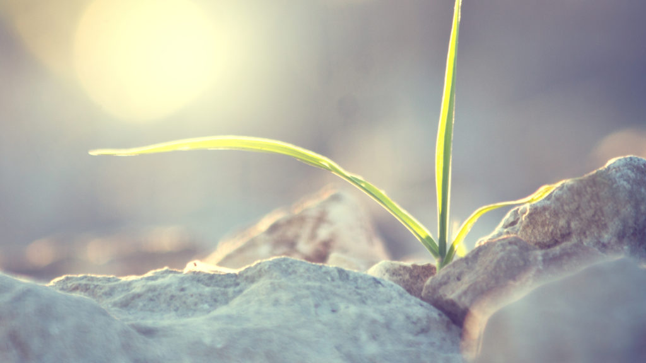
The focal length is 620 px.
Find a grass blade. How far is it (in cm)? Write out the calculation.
Location: (289, 152)
Edges: (89, 152), (433, 239)
Apparent size = √((433 - 89)² + (239 - 152)²) = 355 px
Real size ≈ 7.1 cm
Depth = focal length × real size / apparent size = 620 × 7.1 / 355 = 12.4 cm
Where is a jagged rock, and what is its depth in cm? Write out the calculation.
Location: (308, 235)
Edges: (202, 259), (373, 230)
Apparent size = √((373 - 202)² + (259 - 230)²) = 173 px
Real size ≈ 5.2 cm
Depth = focal length × real size / apparent size = 620 × 5.2 / 173 = 18.6 cm
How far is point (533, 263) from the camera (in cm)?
10.0
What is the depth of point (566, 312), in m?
0.086
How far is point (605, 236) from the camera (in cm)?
10.7
